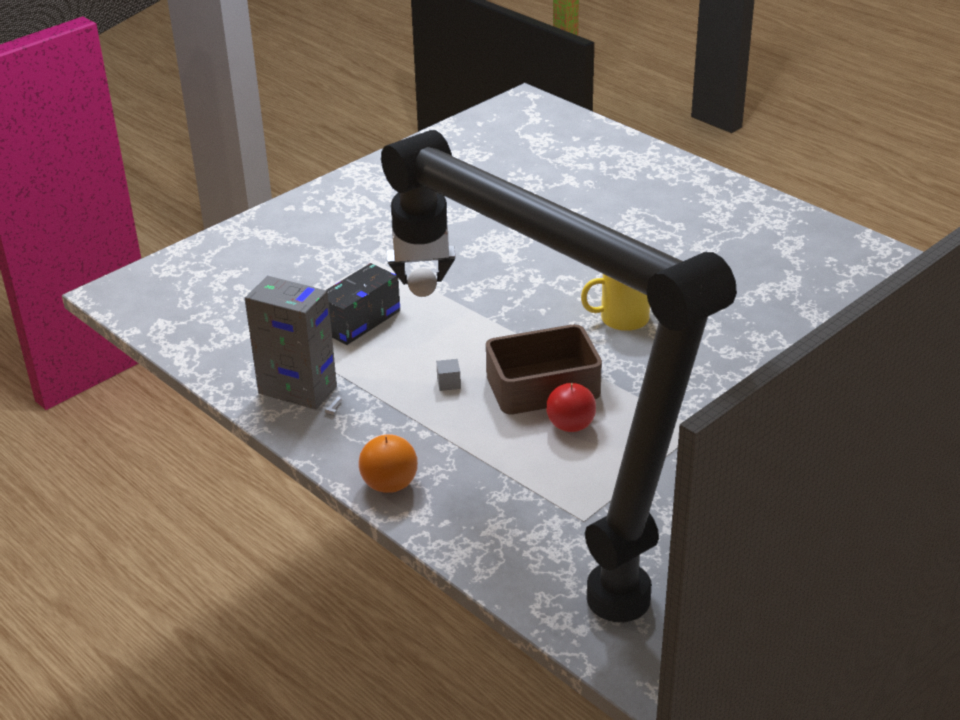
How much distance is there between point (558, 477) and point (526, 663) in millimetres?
1027

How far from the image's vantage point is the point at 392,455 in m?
1.929

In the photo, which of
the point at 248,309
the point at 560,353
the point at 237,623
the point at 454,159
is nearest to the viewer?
the point at 454,159

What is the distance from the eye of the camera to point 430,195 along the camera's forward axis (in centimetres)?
177.7

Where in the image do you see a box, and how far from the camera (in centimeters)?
(362, 302), 224.0 centimeters

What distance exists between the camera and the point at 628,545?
1.701 m

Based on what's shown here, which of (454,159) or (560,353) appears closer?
(454,159)

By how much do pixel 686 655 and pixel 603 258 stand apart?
0.434 metres

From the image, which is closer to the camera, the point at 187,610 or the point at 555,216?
the point at 555,216

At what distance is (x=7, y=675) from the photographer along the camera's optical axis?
9.564 ft

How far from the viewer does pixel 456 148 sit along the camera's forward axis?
9.088 ft

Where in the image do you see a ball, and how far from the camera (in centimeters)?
(422, 282), 190.1 centimeters

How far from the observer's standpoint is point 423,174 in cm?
171.2

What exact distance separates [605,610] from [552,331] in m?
0.542

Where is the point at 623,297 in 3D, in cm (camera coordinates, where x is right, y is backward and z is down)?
(22.4, -223.3, -9.8)

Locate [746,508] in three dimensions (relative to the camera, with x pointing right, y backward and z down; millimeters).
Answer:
(276, -1482, 154)

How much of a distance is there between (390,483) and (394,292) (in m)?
0.453

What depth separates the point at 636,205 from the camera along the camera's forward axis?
258.2 centimetres

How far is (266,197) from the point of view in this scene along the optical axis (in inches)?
157.59
